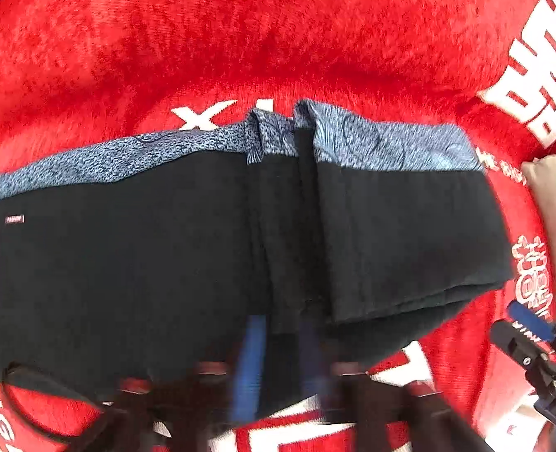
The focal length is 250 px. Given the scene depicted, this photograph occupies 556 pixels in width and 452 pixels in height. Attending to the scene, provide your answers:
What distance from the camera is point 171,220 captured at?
0.15 meters

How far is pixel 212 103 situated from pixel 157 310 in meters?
0.18

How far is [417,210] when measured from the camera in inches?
5.16

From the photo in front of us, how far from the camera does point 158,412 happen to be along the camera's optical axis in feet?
0.19

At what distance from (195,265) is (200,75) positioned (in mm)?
172

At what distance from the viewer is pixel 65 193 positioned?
0.482 ft

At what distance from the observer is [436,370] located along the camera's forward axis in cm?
15.9

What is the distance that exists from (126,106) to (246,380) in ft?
0.81

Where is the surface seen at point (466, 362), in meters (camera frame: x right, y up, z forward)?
(0.181, -0.124, 0.166)

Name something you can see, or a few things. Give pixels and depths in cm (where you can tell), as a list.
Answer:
- pants [134, 269]: 14.1 cm
- small pink label [15, 218]
- red plush cloth [238, 46]: 17.1 cm

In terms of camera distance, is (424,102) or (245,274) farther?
(424,102)

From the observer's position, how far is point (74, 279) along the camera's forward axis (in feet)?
0.43

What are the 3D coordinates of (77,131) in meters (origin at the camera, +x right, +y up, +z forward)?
(-0.196, 0.099, 0.180)

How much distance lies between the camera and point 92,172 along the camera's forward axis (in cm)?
15.2

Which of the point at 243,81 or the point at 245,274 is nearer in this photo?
the point at 245,274

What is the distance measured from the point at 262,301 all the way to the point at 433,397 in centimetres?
10.4

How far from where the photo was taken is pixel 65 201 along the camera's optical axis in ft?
0.47
